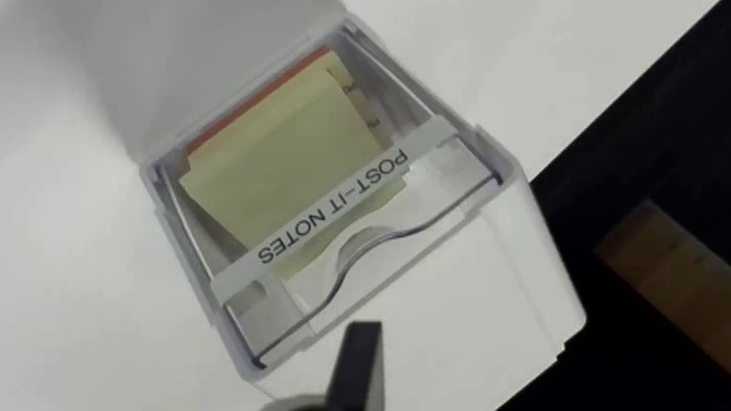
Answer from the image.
Query: how far away is the white box at (433, 314) from the spot at (284, 218)
[A] 6.7cm
[B] 3.3cm
[C] 9.4cm
[D] 4.7cm
Result: [C] 9.4cm
Query: What's the camera depth reading for the white box at (433, 314)?
[A] 81.4cm
[B] 26.1cm
[C] 46.1cm
Result: [B] 26.1cm
Query: How far does the spot at (280, 168) sit from the spot at (126, 152)?
[A] 3.2cm
[B] 6.6cm
Result: [B] 6.6cm
Query: the depth at the spot at (126, 152)?
[A] 15.1cm
[B] 32.7cm
Result: [B] 32.7cm
Query: Which has more distance from the camera: the spot at (444, 222) or the spot at (284, 218)?
[A] the spot at (444, 222)
[B] the spot at (284, 218)
Result: [B] the spot at (284, 218)
Query: Need the farther of the spot at (175, 133) and the spot at (289, 252) from the camera.
[A] the spot at (175, 133)
[B] the spot at (289, 252)
Result: [A] the spot at (175, 133)
